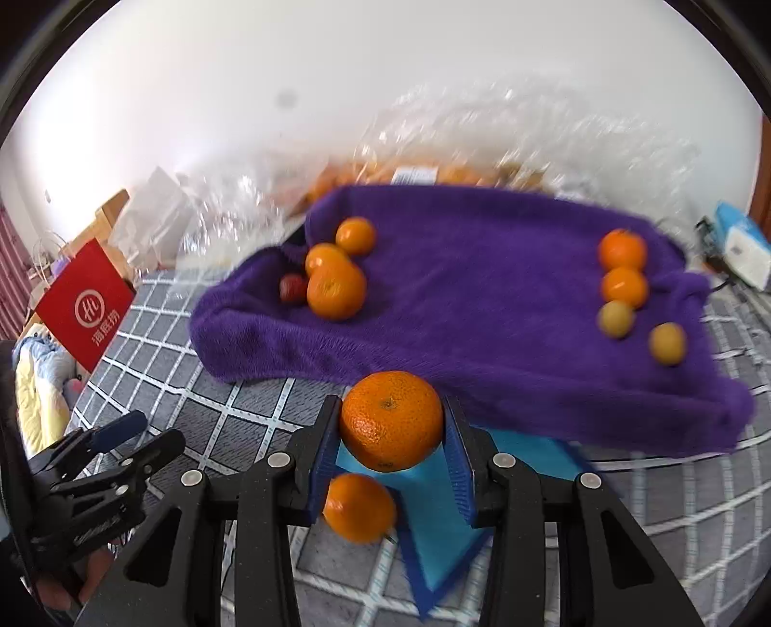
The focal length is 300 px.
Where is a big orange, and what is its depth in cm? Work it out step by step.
Pixel: (392, 421)
Edges: (340, 421), (443, 421)
Size in the image = 443 - 340 = 103 px
Physical size ~ 3.7 cm
Depth = focal length * physical size / size in the image = 300 * 3.7 / 103 = 10.8 cm
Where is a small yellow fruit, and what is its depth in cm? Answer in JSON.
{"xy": [617, 316], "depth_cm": 14.7}
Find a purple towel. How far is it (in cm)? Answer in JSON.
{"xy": [485, 301], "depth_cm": 19.4}
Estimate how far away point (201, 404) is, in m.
0.174
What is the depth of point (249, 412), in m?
0.168
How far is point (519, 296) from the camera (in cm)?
19.3
